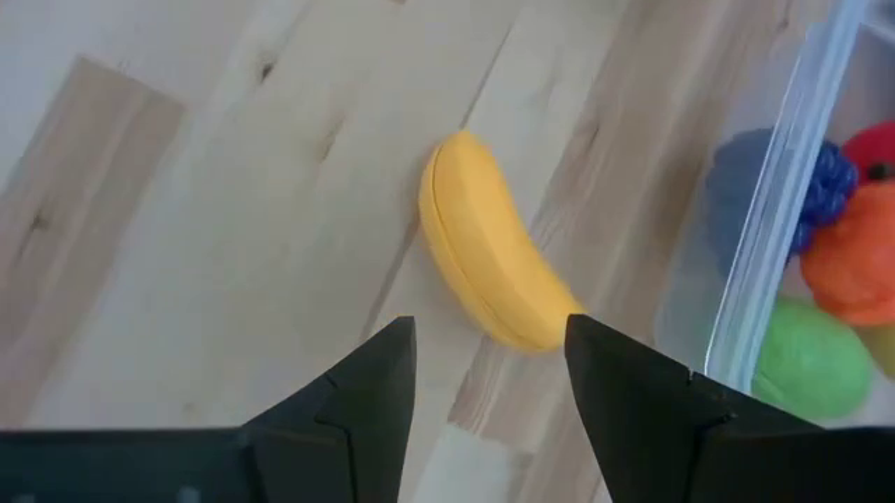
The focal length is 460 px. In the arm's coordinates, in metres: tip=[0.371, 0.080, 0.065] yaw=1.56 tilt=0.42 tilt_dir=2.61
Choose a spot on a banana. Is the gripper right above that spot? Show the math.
Banana: pixel (518, 299)
Spot straight below the gripper: (434, 299)
Gap right in the image ≈ 0.025 m
Gap up in the image ≈ 0.002 m
Image right, in the arm's axes = (cos(yaw), sin(yaw)) = (cos(1.56), sin(1.56)) = (0.011, 1.000)
Image up, in the arm's axes = (-sin(yaw), cos(yaw)) = (-1.000, 0.011)
Move = gap right * image right + gap up * image up = 0.025 * (0.011, 1.000) + 0.002 * (-1.000, 0.011) = (-0.002, 0.025) m
New position = tip + move = (0.371, 0.080) + (-0.002, 0.025) = (0.369, 0.105) m
Distance to move = sqrt((-0.002)^2 + 0.025^2) = 0.025 m
Lined up (within 0.02 m)? 0.025 >= 0.02, so no
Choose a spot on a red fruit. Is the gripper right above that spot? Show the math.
Red fruit: pixel (849, 256)
Spot straight below the gripper: (434, 299)
Gap right in the image ≈ 0.148 m
Gap up in the image ≈ 0.018 m
Image right, in the arm's axes = (cos(yaw), sin(yaw)) = (cos(1.56), sin(1.56)) = (0.011, 1.000)
Image up, in the arm's axes = (-sin(yaw), cos(yaw)) = (-1.000, 0.011)
Move = gap right * image right + gap up * image up = 0.148 * (0.011, 1.000) + 0.018 * (-1.000, 0.011) = (-0.016, 0.148) m
New position = tip + move = (0.371, 0.080) + (-0.016, 0.148) = (0.355, 0.228) m
Distance to move = sqrt((-0.016)^2 + 0.148^2) = 0.149 m
Lined up (within 0.02 m)? 0.149 >= 0.02, so no
